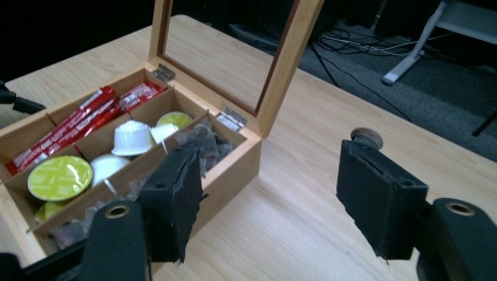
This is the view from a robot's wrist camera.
Is the cup seen at (134, 142)'s width under 7 centimeters?
Yes.

Measure the metal hinge seen at (232, 120) to the cup seen at (134, 142), straight line. No need to be exact.
About 12 centimeters.

